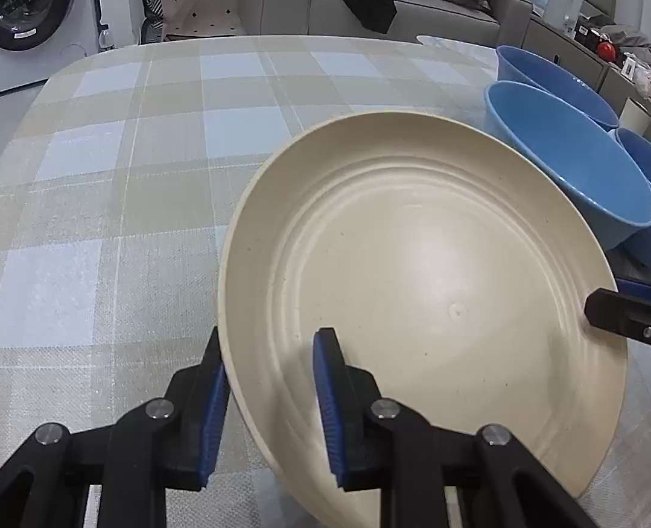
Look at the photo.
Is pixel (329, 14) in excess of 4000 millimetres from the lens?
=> no
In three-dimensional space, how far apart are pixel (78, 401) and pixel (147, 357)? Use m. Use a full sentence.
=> From pixel (78, 401) to pixel (147, 357) it is 0.05 metres.
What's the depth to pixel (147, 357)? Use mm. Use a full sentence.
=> Seen from the camera, pixel (147, 357) lies at a depth of 210 millimetres.
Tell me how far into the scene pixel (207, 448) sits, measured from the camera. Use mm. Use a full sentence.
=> Along the camera's viewing axis, pixel (207, 448) is 71 millimetres out.
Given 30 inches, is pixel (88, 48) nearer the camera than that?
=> no
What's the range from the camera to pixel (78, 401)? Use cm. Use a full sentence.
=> Pixel (78, 401) sits 18 centimetres from the camera.
